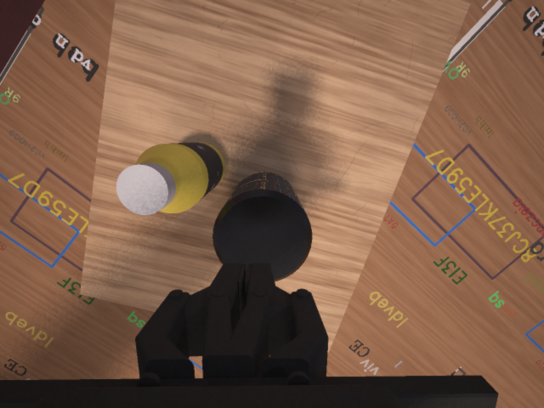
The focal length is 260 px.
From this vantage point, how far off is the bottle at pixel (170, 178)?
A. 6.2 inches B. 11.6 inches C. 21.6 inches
A. 6.2 inches
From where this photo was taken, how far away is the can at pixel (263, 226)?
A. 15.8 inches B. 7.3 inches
B. 7.3 inches
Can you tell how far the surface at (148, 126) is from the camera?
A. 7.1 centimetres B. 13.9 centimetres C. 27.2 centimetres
C. 27.2 centimetres
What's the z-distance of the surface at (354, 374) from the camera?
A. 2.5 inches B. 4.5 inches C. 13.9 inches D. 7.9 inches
C. 13.9 inches
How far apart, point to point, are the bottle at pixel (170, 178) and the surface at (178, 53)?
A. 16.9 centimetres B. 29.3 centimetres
A. 16.9 centimetres
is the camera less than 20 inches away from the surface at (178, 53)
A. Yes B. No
A. Yes
